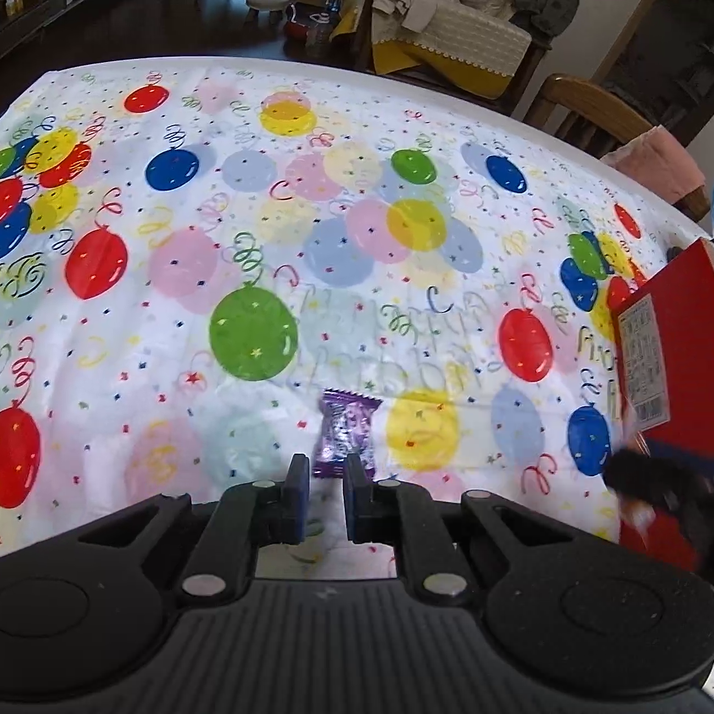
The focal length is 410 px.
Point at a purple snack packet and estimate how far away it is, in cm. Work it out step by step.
Pixel: (346, 434)
Edge pixels: (320, 433), (370, 437)
Size in the image = sqrt((370 - 320)^2 + (437 - 433)^2) = 50 px
Actual size ≈ 2.4 cm
Distance from the camera = focal length * actual size / size in the image = 410 * 2.4 / 50 = 19.7 cm
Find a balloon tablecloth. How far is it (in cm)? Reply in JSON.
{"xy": [231, 182], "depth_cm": 24.0}
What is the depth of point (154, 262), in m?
0.21
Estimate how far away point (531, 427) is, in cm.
21.0
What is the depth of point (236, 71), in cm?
30.2
